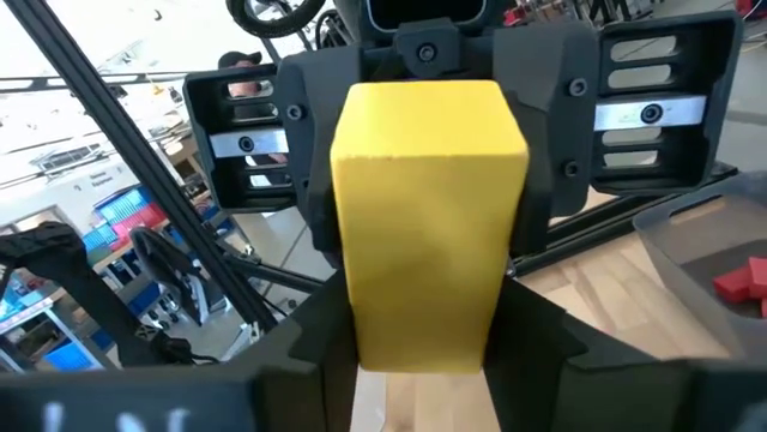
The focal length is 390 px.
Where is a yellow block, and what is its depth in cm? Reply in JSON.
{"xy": [429, 149], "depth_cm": 6.0}
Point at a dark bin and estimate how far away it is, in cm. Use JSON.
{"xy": [701, 232], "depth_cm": 44.4}
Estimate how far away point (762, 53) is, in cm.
285.1
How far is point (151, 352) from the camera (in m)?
0.693
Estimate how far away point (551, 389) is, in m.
0.062
